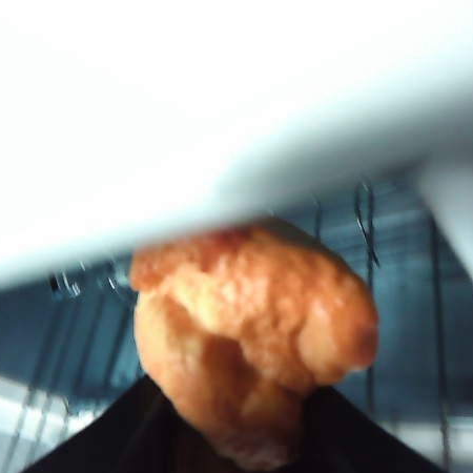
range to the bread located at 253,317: 82 millimetres.
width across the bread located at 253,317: 39 millimetres.
